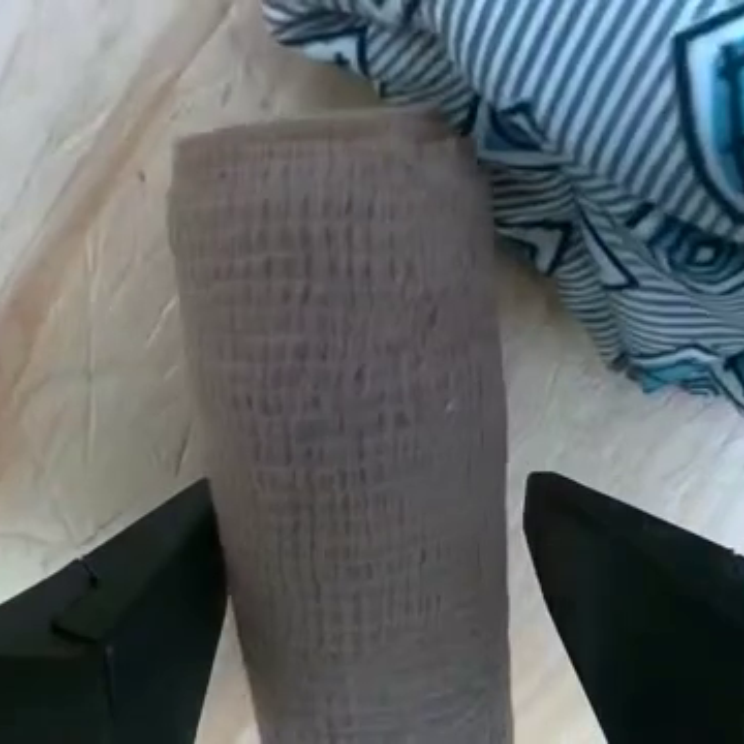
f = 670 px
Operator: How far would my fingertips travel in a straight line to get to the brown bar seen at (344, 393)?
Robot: about 34mm
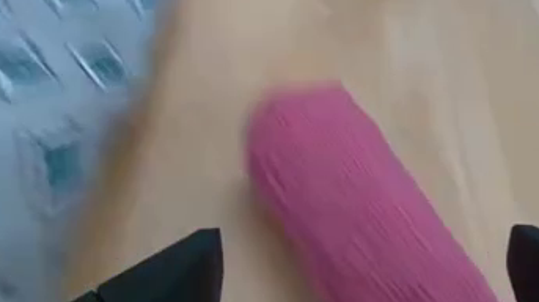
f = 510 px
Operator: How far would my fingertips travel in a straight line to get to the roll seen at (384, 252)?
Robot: about 17mm
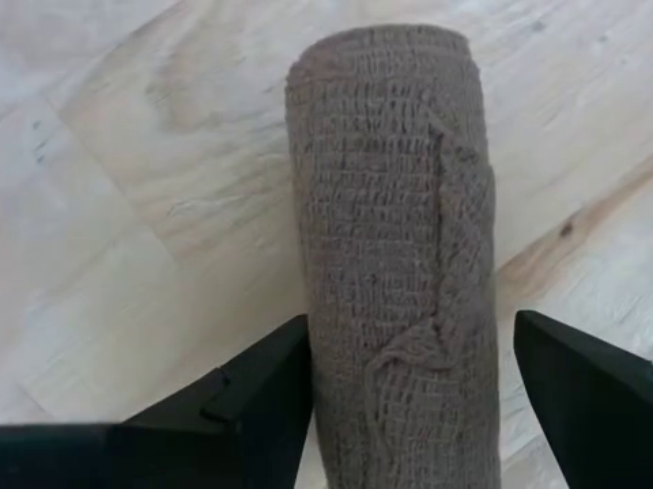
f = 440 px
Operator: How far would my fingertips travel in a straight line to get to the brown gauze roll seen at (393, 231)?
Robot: about 37mm
